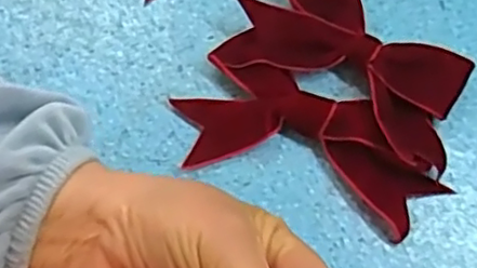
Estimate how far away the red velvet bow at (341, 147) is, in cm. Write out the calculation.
Edge pixels: (172, 98), (448, 194)
True size ≈ 15.3 cm
Size in the image = √((448 - 172)² + (194 - 98)²) = 292 px
Focal length ≈ 690 px
Distance = focal length × true size / size in the image = 690 × 15.3 / 292 = 36.2 cm
